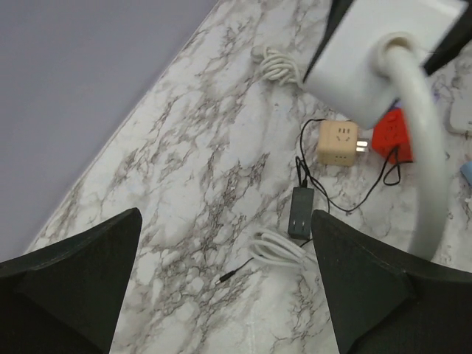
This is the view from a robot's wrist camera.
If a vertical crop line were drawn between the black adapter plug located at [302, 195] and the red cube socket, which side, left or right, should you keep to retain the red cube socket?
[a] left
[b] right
[b] right
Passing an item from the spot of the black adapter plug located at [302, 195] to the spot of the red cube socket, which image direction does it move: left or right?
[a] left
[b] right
[b] right
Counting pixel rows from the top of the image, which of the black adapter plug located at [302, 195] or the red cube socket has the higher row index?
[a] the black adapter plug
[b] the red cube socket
[a] the black adapter plug
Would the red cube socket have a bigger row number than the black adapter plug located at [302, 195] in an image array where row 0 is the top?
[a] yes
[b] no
[b] no
